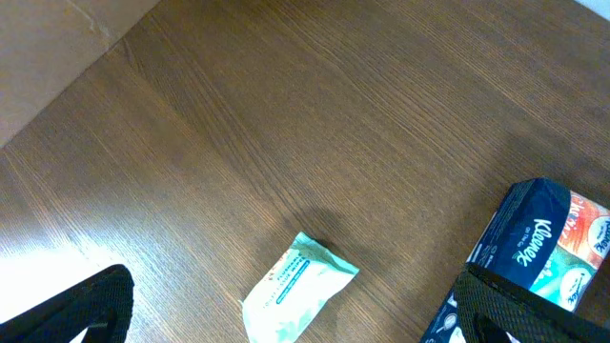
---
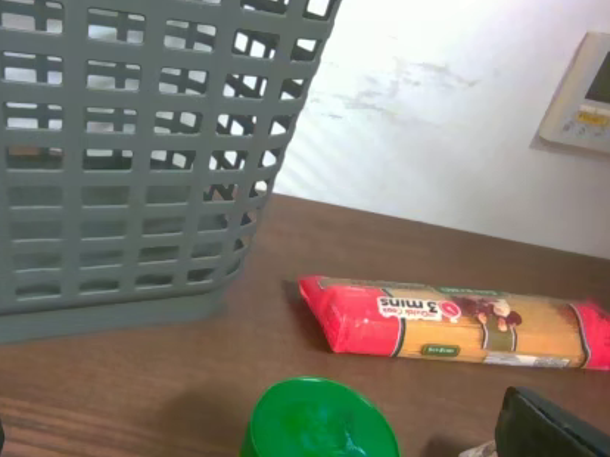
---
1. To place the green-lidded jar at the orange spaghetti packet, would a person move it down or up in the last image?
up
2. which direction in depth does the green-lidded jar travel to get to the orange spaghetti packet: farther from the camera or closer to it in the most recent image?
farther
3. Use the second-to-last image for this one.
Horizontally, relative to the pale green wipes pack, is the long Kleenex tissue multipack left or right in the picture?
right
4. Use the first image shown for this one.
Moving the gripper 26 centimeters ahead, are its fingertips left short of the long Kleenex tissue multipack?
no
